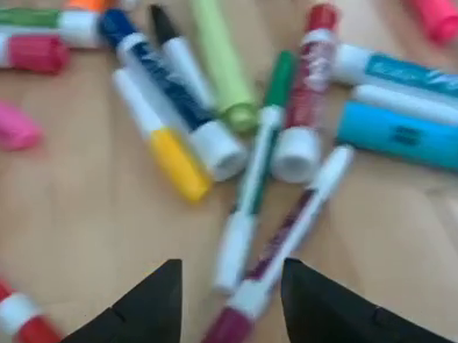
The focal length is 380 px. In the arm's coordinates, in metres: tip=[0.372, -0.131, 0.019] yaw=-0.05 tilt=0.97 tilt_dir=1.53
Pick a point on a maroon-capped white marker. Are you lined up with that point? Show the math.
Maroon-capped white marker: at (215, 342)
Going straight down, the gripper lands at: (231, 305)
Error right in the image ≈ -0.006 m
Error up in the image ≈ -0.012 m
Image right, in the arm's axes = (cos(yaw), sin(yaw)) = (cos(-0.05), sin(-0.05)) = (0.999, -0.050)
Image up, in the arm's axes = (-sin(yaw), cos(yaw)) = (0.050, 0.999)
Move = error right · image right + error up · image up = -0.006 · (0.999, -0.050) + (-0.012) · (0.050, 0.999) = (-0.007, -0.012) m
Goal = tip + move = (0.372, -0.131) + (-0.007, -0.012) = (0.365, -0.143) m
Length of the move = √((-0.007)² + (-0.012)²) = 0.014 m
Lined up (within 0.02 m)? 0.014 < 0.02, so yes
